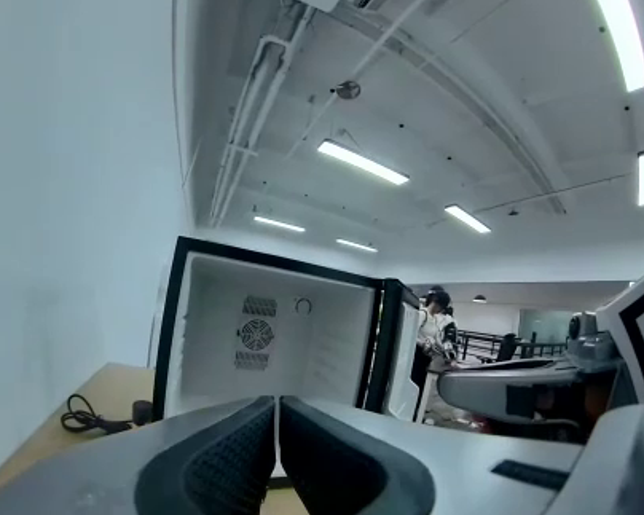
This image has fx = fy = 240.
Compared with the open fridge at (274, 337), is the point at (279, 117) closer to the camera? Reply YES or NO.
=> NO
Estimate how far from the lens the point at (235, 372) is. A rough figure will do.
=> Estimated at 53 centimeters.
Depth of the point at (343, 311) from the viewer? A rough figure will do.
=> 56 centimeters.
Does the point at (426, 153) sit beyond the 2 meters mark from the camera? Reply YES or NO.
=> YES
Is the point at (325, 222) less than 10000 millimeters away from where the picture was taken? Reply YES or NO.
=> YES
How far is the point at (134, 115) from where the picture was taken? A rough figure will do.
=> Roughly 59 centimeters from the viewpoint.
